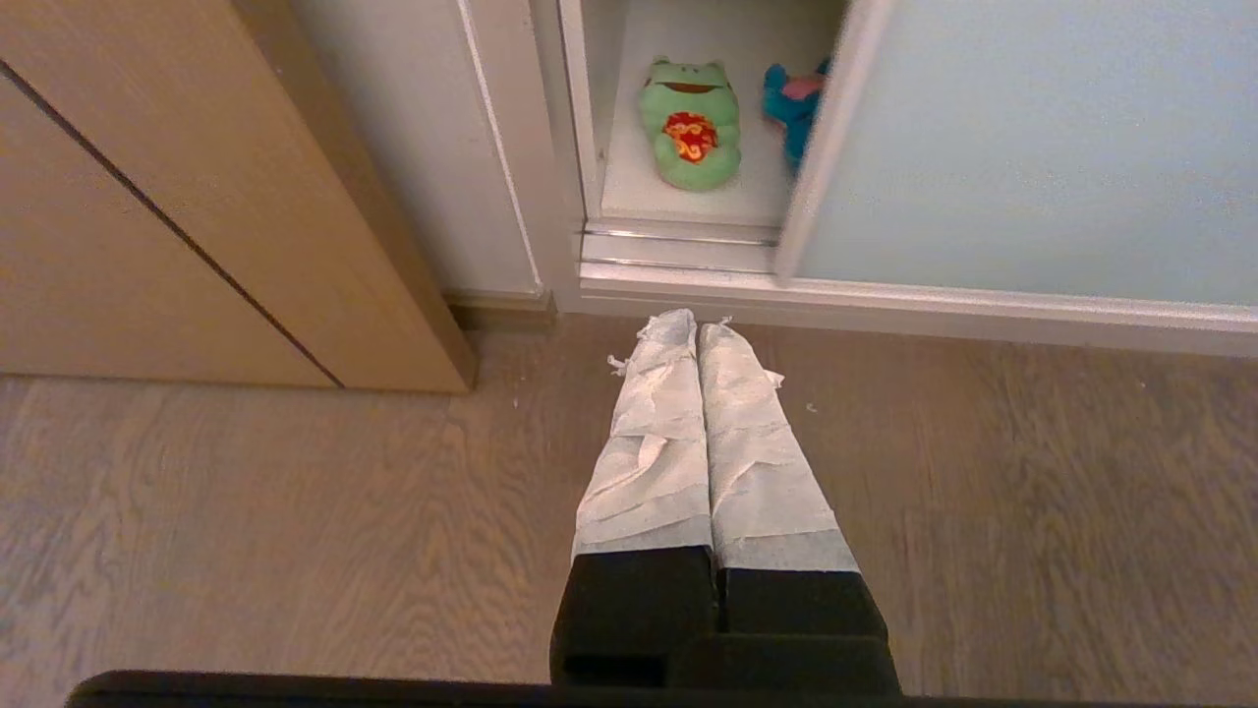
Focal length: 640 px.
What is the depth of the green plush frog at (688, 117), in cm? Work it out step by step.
Actual span ~ 15.9 cm
Endpoints: (685, 64), (694, 190)
Span in the image = sqrt((694 - 685)**2 + (190 - 64)**2) = 126 px
Distance = focal length * actual span / span in the image = 640 * 15.9 / 126 = 80.8 cm
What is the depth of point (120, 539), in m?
0.705
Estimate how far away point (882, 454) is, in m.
0.732
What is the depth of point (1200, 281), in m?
0.685
